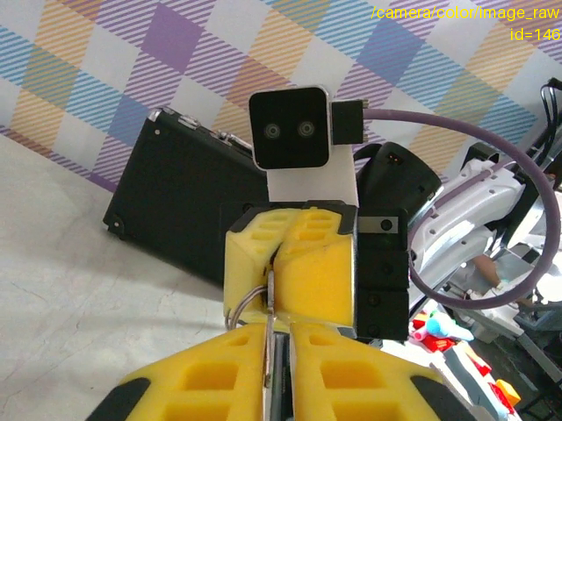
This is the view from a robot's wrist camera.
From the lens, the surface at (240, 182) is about 495 mm away.
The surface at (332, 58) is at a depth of 631 mm.
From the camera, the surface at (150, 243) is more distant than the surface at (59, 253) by 82 mm.
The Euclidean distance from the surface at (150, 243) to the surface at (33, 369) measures 241 mm.
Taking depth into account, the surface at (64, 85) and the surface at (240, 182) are 439 mm apart.
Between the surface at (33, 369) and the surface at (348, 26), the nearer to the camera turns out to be the surface at (33, 369).
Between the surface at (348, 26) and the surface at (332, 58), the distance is 60 mm.
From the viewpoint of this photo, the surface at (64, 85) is 656 mm away.
